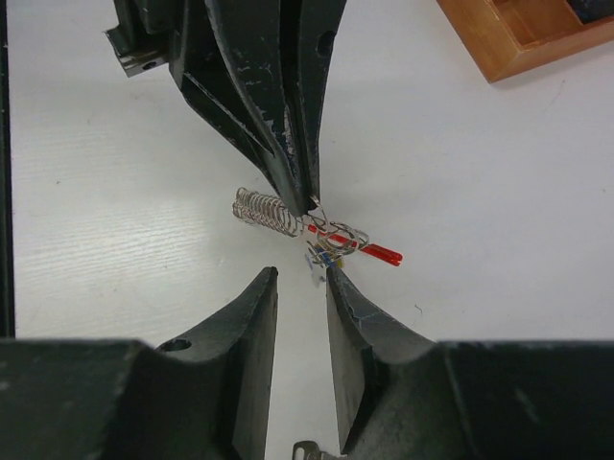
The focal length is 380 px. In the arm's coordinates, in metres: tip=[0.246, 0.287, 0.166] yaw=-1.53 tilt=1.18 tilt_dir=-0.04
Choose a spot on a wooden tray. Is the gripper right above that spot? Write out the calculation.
Wooden tray: pixel (512, 37)
Going straight down, the gripper lands at: (268, 307)
Gap right in the picture ≈ 0.219 m
Gap up in the picture ≈ 0.249 m
Picture right, in the arm's axes = (cos(yaw), sin(yaw)) = (cos(-1.53), sin(-1.53)) = (0.041, -0.999)
Picture up, in the arm's axes = (-sin(yaw), cos(yaw)) = (0.999, 0.041)
Move = gap right * picture right + gap up * picture up = 0.219 * (0.041, -0.999) + 0.249 * (0.999, 0.041) = (0.258, -0.209) m
Goal = tip + move = (0.246, 0.287) + (0.258, -0.209) = (0.504, 0.078) m
Distance to move = sqrt(0.258^2 + (-0.209)^2) = 0.332 m
Lined up (within 0.02 m)? 0.332 >= 0.02, so no
